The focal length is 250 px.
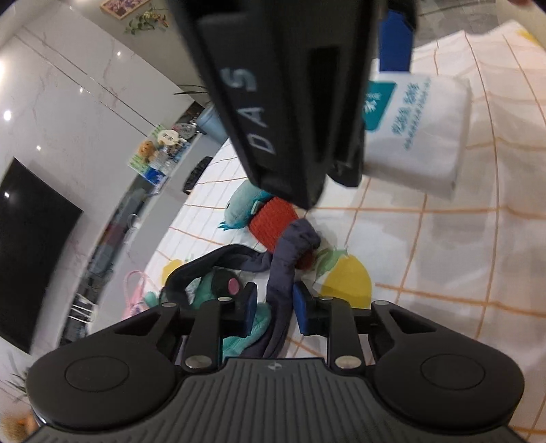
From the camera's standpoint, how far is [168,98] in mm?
1666

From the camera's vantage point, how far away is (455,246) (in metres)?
0.098

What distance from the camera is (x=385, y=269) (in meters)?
0.121

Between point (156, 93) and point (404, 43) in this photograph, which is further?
point (156, 93)

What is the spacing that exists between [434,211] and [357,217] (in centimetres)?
5.0

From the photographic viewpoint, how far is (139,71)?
4.895 feet

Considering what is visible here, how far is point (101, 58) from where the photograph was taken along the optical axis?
4.201 feet

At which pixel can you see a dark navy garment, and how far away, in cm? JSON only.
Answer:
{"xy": [283, 273], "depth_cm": 14.7}

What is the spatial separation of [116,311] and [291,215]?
5.324 feet

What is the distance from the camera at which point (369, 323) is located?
0.085 metres

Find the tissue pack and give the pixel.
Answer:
(420,136)

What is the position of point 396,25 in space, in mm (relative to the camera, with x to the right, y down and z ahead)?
(60, -100, 84)

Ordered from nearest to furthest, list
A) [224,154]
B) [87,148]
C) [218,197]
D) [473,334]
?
[473,334] < [218,197] < [224,154] < [87,148]

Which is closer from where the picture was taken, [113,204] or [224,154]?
[224,154]

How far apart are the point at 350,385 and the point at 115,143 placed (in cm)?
192.9

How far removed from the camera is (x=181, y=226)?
0.378m

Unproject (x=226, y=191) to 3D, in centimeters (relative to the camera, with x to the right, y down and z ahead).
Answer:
(-6.1, -4.8, 32.4)

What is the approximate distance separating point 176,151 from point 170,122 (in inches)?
11.27

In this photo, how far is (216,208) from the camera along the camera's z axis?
1.048 feet
